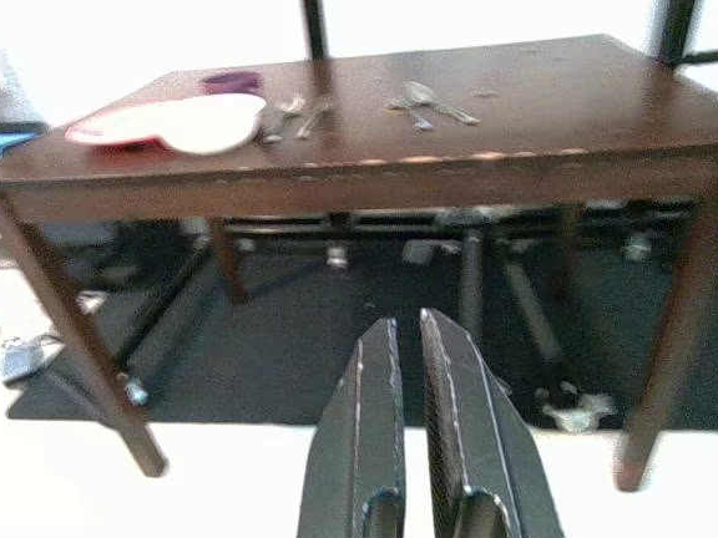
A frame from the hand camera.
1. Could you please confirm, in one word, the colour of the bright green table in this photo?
Brown
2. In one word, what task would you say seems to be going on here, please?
Tidying
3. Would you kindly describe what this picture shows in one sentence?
A gripper points towards a dark wooden table with plates, a purple container and some metal cutlery on it, and there is a dark area with scattered items on the floor beneath.
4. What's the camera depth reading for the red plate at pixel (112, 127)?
Around 71.8 cm
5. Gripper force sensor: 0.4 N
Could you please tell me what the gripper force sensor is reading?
The gripper force sensor is reading 0.4 N.
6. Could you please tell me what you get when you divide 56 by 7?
Dividing 56 by 7 gives 8.
